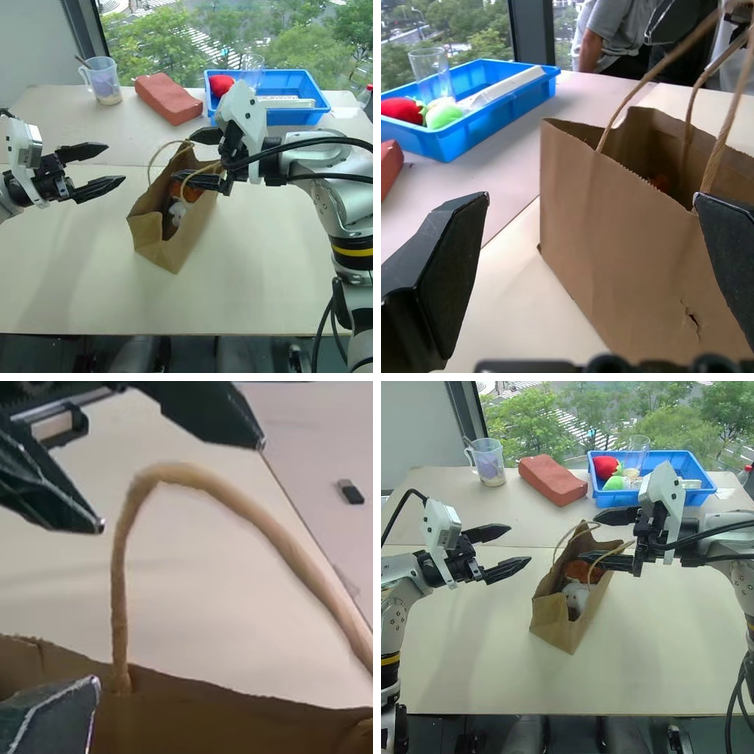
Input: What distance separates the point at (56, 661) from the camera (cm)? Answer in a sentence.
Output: From the lens, the point at (56, 661) is about 15.2 cm away.
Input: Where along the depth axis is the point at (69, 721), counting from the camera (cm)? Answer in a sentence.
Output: The camera's distance to the point at (69, 721) comes out to 8.8 cm.
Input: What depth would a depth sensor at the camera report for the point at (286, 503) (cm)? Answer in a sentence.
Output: Seen from the camera, the point at (286, 503) lies at a depth of 48.9 cm.
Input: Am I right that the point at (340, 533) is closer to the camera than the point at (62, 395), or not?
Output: no
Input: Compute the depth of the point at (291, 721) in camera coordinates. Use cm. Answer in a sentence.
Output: Seen from the camera, the point at (291, 721) lies at a depth of 17.7 cm.
